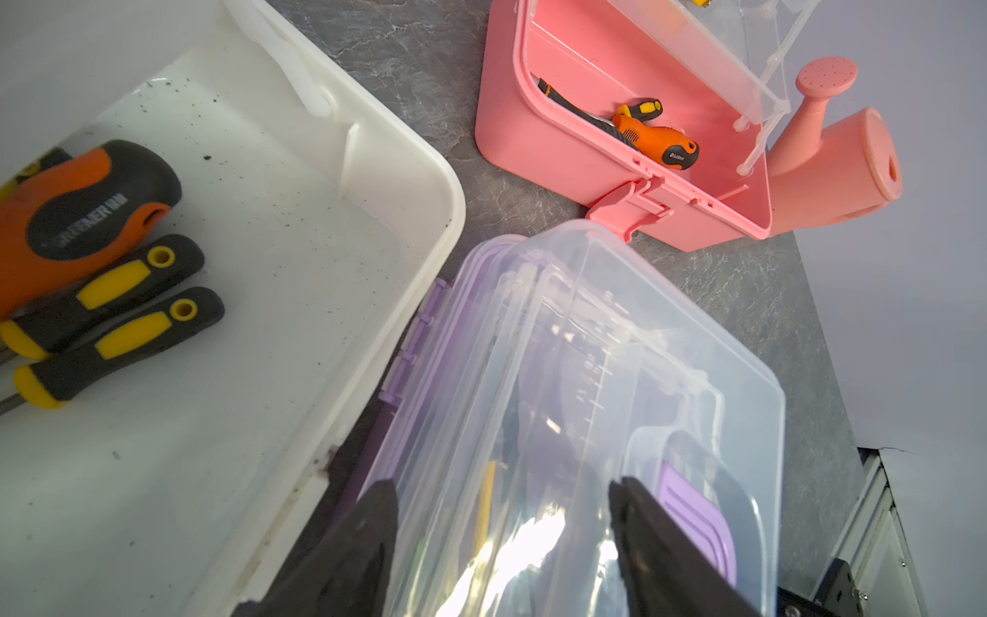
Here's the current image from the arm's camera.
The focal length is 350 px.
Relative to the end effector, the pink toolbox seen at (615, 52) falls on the right.
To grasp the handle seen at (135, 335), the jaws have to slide left.
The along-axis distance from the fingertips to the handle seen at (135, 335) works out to 51 mm.
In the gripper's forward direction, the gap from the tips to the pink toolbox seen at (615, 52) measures 310 mm.
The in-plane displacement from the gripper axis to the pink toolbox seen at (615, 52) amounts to 107 mm right and 137 mm up.
